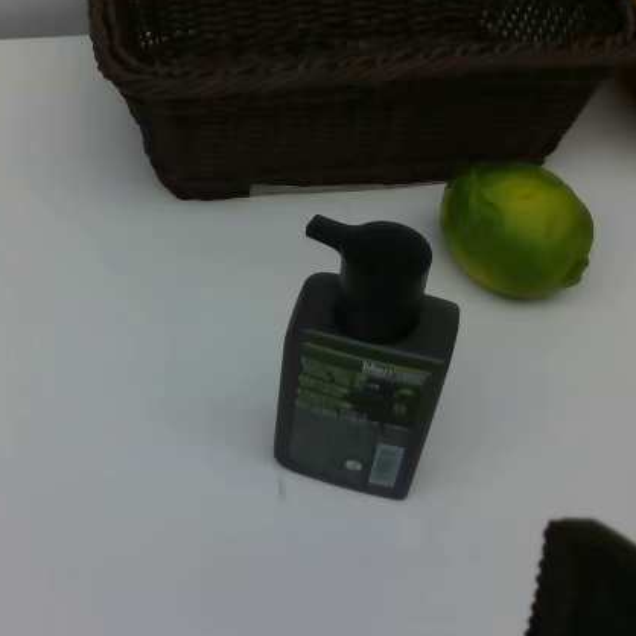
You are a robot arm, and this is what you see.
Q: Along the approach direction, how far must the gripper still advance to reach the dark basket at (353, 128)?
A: Approx. 0.401 meters.
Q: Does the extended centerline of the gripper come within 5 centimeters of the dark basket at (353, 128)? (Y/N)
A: N
